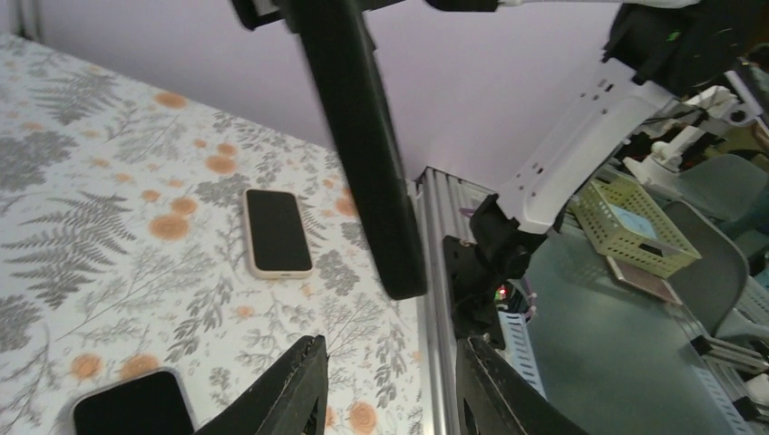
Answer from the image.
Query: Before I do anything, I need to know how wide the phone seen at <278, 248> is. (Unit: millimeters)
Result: ~72 millimeters
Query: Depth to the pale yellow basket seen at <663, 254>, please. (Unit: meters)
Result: ~0.80 meters
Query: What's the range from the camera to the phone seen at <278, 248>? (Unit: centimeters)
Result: ~48 centimeters
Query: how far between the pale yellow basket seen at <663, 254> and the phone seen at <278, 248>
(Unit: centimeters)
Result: ~78 centimeters
